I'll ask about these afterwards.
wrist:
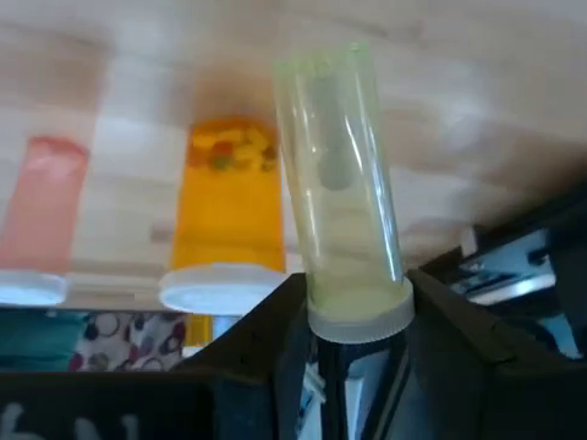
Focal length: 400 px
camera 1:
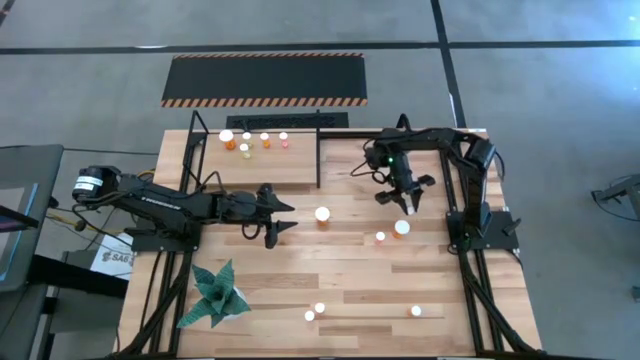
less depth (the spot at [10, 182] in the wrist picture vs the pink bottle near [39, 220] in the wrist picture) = The pink bottle near [39, 220] in the wrist picture
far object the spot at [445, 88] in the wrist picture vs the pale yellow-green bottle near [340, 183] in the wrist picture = The spot at [445, 88] in the wrist picture
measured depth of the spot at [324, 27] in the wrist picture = 11.4 cm
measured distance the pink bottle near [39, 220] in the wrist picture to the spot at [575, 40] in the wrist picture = 19.4 cm
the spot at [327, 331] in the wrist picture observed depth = 9.2 cm
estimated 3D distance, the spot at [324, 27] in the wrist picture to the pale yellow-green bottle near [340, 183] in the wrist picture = 5.3 cm
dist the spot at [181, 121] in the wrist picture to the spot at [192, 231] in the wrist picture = 4.5 cm
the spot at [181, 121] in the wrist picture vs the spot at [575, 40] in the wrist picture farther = The spot at [181, 121] in the wrist picture
